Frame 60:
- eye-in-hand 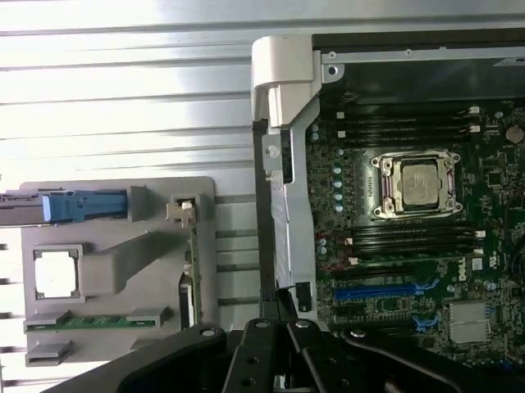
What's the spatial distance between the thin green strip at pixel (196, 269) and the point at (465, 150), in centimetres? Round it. 32 centimetres
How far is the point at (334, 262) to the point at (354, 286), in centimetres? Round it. 4 centimetres
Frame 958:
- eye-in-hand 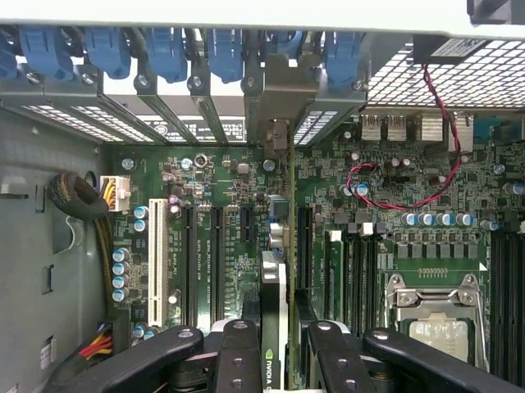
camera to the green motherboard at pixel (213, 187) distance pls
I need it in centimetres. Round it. 23 centimetres
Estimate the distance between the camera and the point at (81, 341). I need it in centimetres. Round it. 20 centimetres
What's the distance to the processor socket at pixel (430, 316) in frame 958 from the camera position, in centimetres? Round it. 23 centimetres
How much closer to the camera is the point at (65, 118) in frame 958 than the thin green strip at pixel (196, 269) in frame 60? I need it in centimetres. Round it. 15 centimetres
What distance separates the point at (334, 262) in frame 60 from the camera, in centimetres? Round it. 36 centimetres
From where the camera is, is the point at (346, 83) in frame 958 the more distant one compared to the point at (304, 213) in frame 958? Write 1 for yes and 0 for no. 0
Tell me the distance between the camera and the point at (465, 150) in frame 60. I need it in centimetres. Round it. 36 centimetres
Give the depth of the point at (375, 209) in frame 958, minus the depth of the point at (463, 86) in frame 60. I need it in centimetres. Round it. -7 centimetres
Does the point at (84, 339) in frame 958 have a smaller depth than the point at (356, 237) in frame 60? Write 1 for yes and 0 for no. 1
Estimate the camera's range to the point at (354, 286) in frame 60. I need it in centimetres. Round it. 36 centimetres
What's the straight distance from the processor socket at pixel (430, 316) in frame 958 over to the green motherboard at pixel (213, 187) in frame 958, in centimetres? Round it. 18 centimetres
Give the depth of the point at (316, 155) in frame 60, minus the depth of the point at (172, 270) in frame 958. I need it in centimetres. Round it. 13 centimetres
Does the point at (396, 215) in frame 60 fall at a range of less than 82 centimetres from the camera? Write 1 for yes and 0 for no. 1
